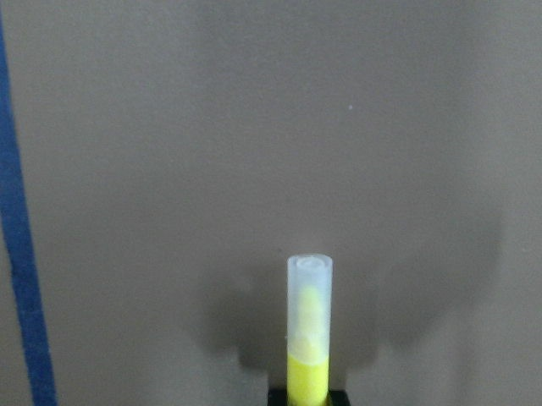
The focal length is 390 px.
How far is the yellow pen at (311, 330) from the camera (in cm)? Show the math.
Actual span ~ 1.5 cm
Endpoints: (287, 330), (329, 330)
Apparent span = 329 - 287 = 42 px
Depth = focal length * actual span / apparent span = 390 * 1.5 / 42 = 13.9 cm
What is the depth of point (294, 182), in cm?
13.9
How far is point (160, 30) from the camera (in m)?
0.126
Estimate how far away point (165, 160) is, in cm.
13.6
